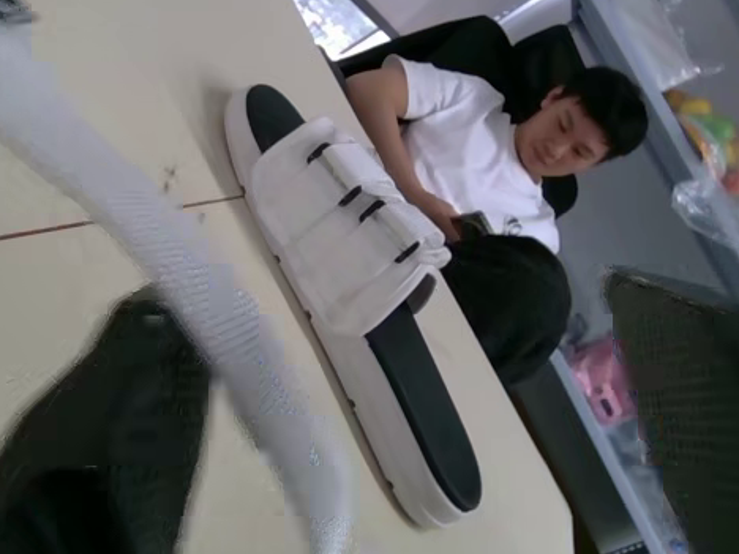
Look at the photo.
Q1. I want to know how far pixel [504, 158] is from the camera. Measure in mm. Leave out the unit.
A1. 1177

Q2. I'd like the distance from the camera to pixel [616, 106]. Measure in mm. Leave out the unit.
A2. 1078

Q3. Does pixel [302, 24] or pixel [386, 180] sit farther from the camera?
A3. pixel [302, 24]

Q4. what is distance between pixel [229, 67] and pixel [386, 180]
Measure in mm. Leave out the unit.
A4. 131

